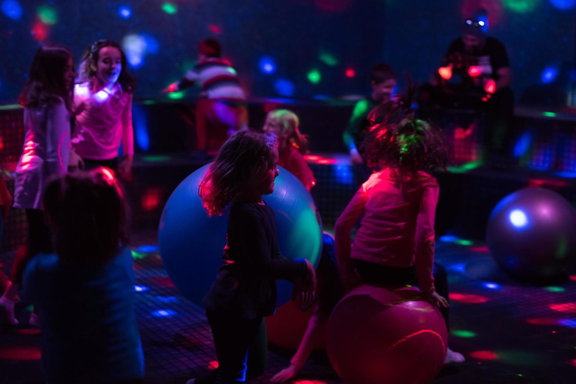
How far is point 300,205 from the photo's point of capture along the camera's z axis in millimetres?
3662

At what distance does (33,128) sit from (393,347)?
2.43 m

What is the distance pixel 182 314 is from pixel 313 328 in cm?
126

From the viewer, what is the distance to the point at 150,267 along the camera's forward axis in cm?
585

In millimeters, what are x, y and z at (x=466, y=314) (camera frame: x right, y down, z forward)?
(1188, 819, 4930)

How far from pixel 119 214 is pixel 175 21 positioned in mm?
6819

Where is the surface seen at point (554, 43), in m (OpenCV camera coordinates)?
(3.04, -1.69, 8.43)

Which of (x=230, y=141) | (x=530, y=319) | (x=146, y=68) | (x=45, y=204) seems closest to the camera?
(x=45, y=204)

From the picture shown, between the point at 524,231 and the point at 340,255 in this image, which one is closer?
the point at 340,255

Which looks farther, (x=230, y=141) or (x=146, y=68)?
(x=146, y=68)

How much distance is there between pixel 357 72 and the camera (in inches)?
396

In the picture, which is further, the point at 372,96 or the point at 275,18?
the point at 275,18

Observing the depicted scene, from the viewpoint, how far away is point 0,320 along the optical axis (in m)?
4.51

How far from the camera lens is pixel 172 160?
24.4 feet

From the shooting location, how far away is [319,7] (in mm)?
9695

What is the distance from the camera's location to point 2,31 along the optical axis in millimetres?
7726

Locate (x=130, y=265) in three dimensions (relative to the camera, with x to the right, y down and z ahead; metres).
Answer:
(-0.51, 0.24, 2.41)

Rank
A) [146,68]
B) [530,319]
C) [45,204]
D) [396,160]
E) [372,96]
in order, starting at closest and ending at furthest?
1. [45,204]
2. [396,160]
3. [530,319]
4. [372,96]
5. [146,68]

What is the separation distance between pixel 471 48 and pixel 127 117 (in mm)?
3722

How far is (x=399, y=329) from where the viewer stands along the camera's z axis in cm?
336

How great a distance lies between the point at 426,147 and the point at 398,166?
0.17 m

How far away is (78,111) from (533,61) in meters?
5.70

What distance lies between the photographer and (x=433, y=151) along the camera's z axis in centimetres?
369
